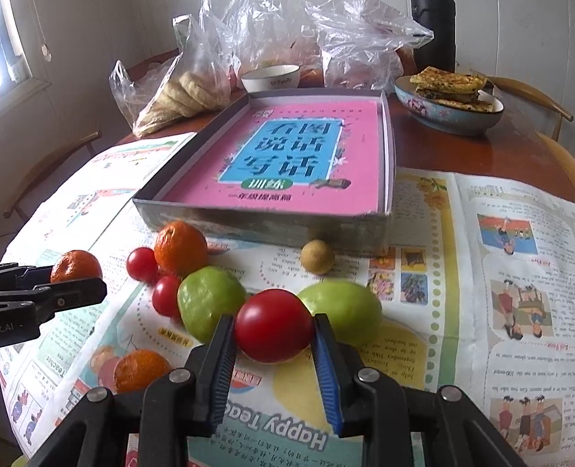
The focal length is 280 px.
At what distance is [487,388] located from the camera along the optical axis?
11.6cm

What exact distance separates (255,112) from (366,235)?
13.04 inches

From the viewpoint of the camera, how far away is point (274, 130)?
364mm

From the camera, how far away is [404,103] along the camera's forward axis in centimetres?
35.7

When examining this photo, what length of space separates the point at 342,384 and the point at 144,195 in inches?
9.96

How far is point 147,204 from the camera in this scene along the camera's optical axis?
227 millimetres

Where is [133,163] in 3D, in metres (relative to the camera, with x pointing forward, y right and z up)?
(0.400, -0.249, 0.119)

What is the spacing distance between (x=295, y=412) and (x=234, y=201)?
18.6cm

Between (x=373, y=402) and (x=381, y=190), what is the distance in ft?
0.665

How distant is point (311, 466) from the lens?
0.104m

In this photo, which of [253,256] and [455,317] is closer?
[455,317]

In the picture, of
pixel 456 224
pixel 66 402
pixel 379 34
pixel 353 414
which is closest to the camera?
pixel 353 414

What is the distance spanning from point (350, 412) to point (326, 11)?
55.4 centimetres

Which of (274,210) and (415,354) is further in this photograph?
(274,210)

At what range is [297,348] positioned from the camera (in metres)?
0.102

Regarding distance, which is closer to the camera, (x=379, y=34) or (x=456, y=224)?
(x=456, y=224)

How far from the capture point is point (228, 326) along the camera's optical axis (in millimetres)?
101

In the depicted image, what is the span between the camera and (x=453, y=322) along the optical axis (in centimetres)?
15.1

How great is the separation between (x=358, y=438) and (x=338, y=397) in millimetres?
80

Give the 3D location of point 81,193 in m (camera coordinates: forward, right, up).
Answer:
(0.366, -0.335, 0.071)

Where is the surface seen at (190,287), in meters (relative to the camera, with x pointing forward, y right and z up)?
(0.155, -0.057, -0.031)

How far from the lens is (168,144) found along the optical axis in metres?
0.427

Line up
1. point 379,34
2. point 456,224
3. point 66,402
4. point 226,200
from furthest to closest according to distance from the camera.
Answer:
point 379,34 → point 226,200 → point 456,224 → point 66,402
